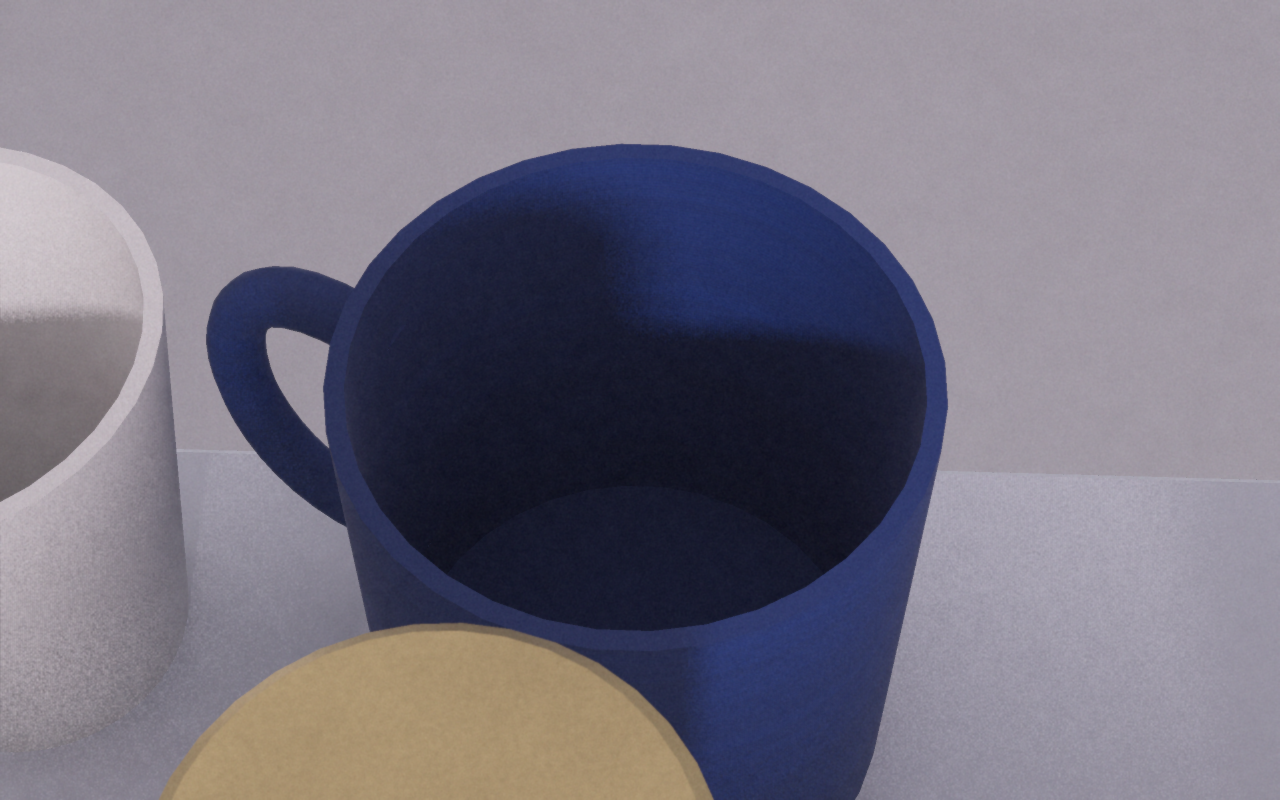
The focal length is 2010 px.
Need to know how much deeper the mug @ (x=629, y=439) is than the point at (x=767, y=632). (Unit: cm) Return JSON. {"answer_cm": 11.1}
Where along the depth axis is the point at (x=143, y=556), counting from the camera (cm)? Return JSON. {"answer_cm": 33.4}
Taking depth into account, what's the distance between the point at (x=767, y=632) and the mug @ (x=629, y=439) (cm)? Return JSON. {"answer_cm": 11.5}
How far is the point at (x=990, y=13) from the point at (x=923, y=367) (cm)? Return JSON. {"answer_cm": 120.3}
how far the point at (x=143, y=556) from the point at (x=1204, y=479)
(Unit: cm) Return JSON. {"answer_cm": 20.6}
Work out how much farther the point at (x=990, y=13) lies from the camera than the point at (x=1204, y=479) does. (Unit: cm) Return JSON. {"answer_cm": 104.6}
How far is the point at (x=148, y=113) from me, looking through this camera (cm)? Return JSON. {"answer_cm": 138.8}
